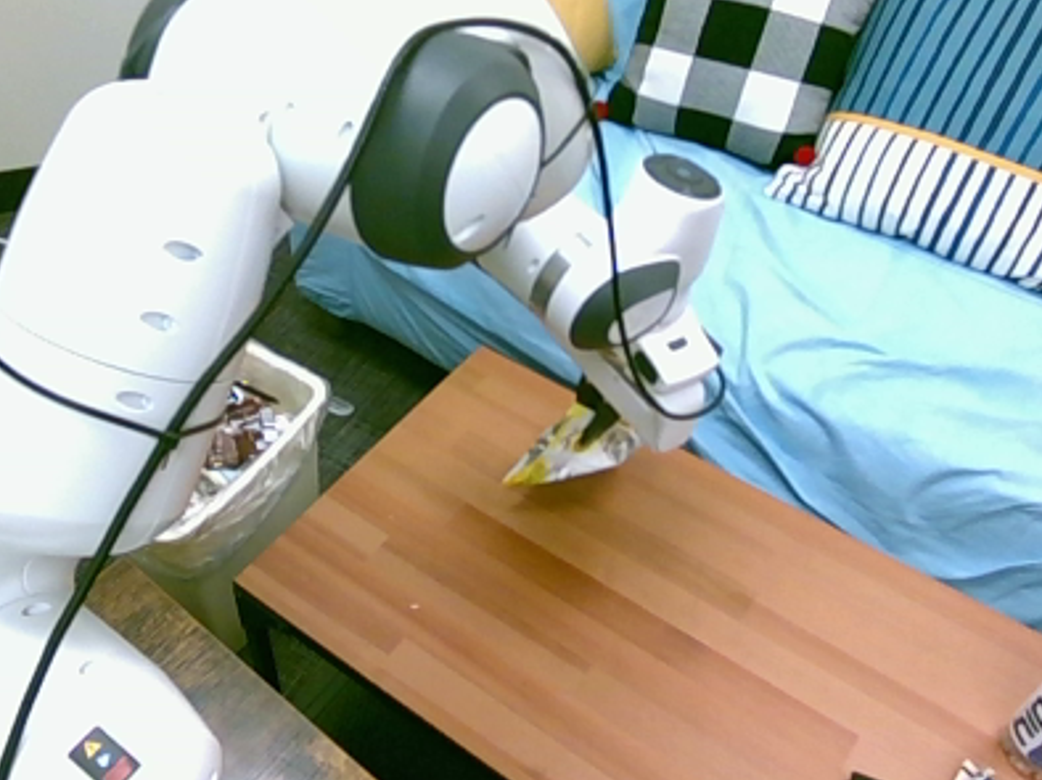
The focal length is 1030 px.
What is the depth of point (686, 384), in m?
0.915
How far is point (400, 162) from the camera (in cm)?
42.0
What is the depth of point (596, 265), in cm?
79.3
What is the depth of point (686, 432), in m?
0.946
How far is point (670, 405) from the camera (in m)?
0.910
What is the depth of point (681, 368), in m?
0.894
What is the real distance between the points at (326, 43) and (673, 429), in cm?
59.3
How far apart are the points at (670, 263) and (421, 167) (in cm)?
45.1
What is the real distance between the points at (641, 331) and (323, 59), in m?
0.474
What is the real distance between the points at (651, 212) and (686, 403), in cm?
19.5
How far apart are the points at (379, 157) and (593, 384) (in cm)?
64.1
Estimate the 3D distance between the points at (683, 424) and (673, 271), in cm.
17.4
